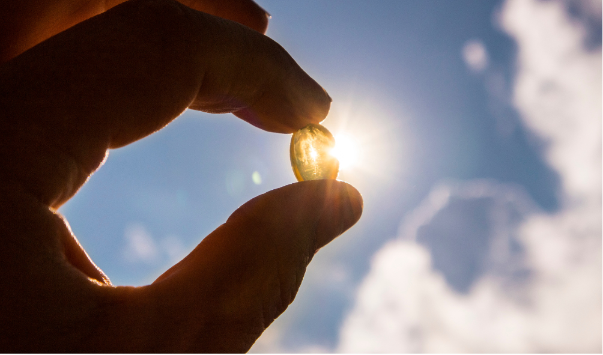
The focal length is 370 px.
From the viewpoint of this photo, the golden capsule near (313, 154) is 82mm away.
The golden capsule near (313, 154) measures 10mm across.
